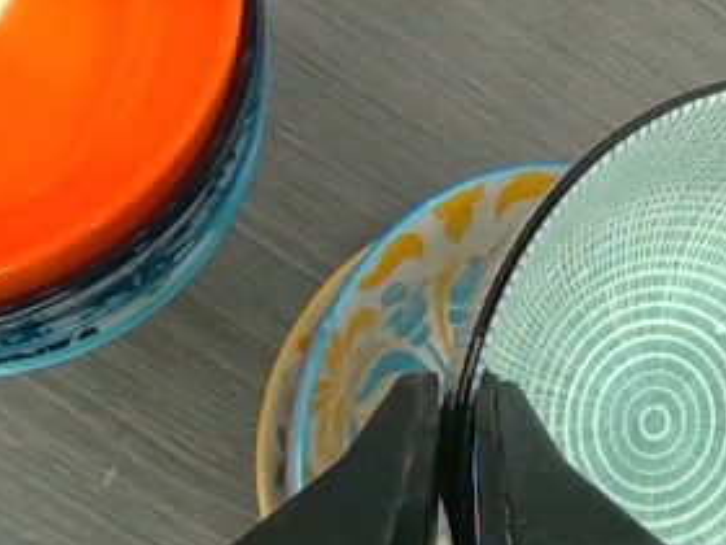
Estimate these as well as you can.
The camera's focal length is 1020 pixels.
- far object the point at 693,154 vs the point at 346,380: the point at 346,380
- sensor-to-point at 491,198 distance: 207 mm
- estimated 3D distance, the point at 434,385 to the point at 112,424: 158 mm
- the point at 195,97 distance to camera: 174 mm
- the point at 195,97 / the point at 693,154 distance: 82 mm
